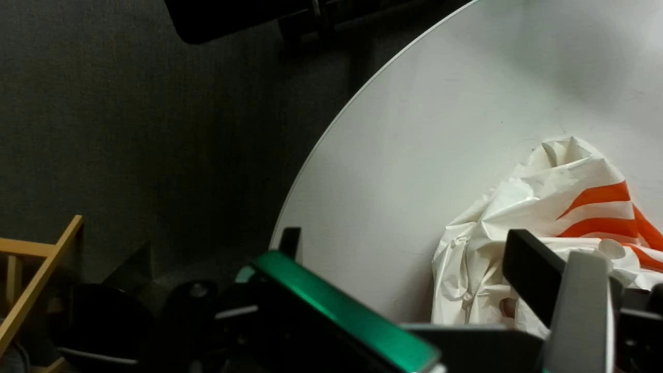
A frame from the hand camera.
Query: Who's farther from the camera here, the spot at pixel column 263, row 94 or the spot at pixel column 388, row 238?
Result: The spot at pixel column 263, row 94 is deeper.
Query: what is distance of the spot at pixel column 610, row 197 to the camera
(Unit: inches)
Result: The depth is 15.1 inches.
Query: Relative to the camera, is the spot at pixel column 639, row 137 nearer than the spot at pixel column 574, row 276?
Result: No
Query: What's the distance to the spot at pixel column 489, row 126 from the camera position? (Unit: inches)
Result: Around 15.8 inches.
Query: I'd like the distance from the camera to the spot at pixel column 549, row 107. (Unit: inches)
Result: It's roughly 15.4 inches from the lens.
